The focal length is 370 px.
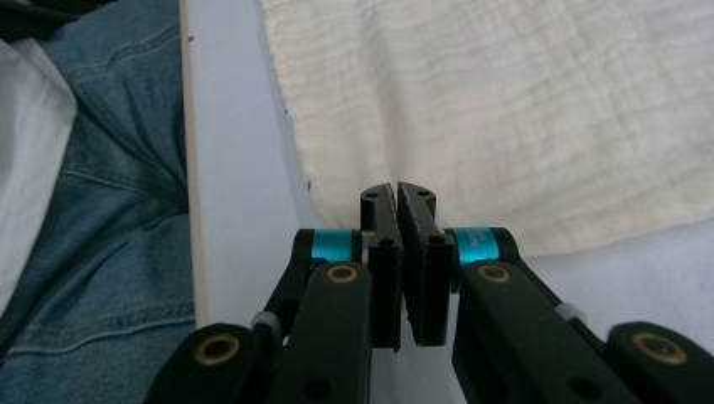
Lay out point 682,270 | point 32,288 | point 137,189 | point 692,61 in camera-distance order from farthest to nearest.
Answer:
point 137,189 > point 32,288 > point 692,61 > point 682,270

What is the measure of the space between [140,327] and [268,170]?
12.5 centimetres

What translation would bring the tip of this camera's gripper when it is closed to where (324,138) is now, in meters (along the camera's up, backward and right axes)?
(0.029, -0.020, -0.021)

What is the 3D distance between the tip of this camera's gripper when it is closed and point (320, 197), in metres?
0.021

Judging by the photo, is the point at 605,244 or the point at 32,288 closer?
the point at 605,244

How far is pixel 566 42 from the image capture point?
0.464 ft

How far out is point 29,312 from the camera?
196mm

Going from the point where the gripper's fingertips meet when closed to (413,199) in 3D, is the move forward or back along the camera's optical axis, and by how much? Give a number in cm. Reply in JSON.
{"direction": "back", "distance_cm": 1.9}

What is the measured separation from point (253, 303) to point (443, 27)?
13.0 cm

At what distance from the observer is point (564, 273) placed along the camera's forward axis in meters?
0.097

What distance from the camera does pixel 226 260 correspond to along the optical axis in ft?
0.380

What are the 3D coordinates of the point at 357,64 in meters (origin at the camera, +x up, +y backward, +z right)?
(0.055, -0.147, 0.001)

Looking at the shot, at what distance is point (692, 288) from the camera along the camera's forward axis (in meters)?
0.099

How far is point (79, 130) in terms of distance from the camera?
0.822 ft

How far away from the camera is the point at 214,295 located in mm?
111

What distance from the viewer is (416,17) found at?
156mm

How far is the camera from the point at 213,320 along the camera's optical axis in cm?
10.8

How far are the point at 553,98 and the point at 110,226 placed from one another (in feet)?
0.868

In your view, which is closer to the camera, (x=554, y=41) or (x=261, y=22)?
(x=554, y=41)

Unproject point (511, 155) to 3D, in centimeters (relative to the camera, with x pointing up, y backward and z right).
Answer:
(1.5, -12.2, 5.2)

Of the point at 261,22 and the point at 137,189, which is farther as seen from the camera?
the point at 137,189

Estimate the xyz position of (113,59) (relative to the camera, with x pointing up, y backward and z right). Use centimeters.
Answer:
(11.4, -29.2, -19.5)

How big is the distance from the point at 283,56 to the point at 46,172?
6.87 inches

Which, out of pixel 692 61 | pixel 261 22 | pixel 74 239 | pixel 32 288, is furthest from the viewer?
pixel 74 239

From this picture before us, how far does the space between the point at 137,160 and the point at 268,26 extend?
176mm

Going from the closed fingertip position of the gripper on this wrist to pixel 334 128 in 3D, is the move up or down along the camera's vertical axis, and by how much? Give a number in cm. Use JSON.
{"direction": "up", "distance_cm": 3.3}

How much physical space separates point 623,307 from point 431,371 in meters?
0.053
